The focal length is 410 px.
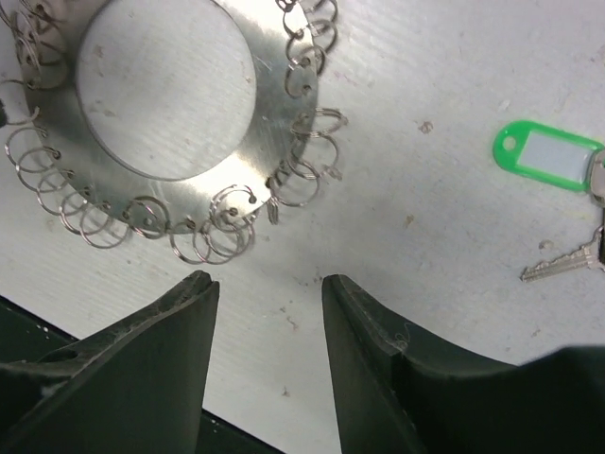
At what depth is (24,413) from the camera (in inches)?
1.58

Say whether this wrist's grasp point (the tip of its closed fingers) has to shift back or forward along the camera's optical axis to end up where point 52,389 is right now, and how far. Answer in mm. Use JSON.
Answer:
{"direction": "back", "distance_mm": 105}

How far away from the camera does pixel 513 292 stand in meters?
0.202

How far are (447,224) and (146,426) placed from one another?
0.161m

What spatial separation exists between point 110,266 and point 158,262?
28mm

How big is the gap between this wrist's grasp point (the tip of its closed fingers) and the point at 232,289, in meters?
0.070

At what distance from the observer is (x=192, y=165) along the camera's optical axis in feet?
0.641

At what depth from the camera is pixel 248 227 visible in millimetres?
202

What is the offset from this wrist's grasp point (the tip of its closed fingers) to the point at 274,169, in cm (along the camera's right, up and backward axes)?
(-0.1, 4.5, -4.4)

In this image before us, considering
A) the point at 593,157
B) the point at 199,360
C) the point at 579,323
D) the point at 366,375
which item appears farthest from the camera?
the point at 579,323

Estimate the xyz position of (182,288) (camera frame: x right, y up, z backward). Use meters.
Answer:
(-0.035, -0.018, -0.116)

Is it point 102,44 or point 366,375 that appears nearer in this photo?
point 366,375

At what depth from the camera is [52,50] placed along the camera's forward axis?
0.603 feet

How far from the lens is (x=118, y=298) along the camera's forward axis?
22.0cm

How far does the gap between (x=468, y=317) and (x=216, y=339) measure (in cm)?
13.1

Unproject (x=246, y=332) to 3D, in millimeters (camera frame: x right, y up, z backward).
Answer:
(-31, -57, -220)

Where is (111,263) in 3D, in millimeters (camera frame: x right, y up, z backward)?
(-103, -20, -214)

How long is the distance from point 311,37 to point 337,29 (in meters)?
0.011

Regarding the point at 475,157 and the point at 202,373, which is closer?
the point at 202,373

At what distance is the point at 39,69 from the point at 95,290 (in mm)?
116

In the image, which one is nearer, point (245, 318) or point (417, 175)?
point (417, 175)

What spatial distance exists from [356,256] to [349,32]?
0.331 feet

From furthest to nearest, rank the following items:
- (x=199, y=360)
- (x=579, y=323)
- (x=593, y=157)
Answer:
(x=579, y=323) > (x=593, y=157) > (x=199, y=360)

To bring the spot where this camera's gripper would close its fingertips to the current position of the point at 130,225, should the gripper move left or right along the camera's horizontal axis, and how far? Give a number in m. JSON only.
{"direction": "left", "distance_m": 0.076}

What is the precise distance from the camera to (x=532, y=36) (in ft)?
0.559

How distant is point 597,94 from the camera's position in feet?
0.574

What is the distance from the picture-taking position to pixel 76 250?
213 millimetres
